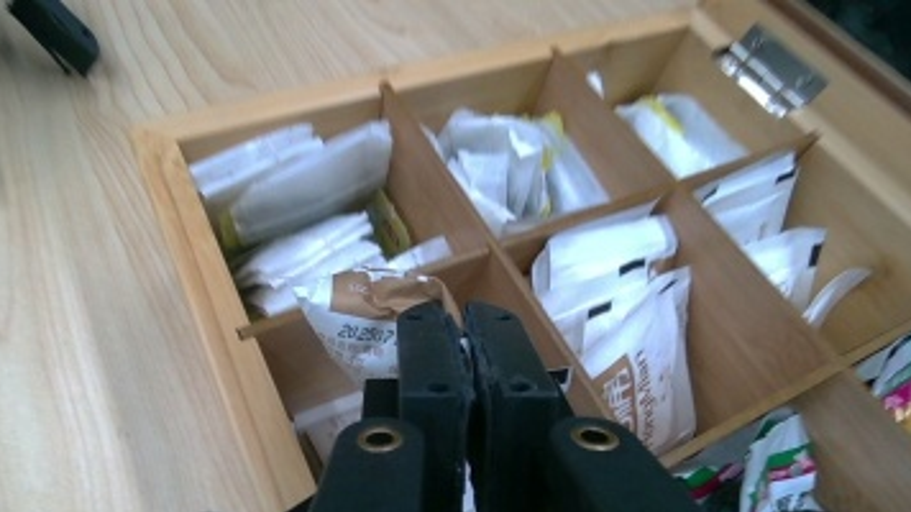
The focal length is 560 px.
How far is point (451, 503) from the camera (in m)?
0.078
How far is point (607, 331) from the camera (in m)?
0.162
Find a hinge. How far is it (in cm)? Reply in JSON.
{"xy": [761, 65], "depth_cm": 21.7}
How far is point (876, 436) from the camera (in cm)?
14.5
